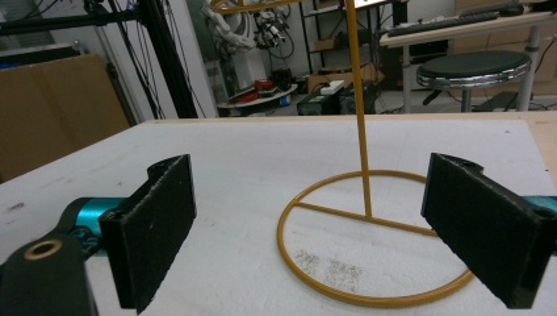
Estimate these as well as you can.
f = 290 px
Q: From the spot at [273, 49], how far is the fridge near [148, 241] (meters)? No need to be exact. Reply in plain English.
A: I'd need a view that shows the fridge, and this one doesn't.
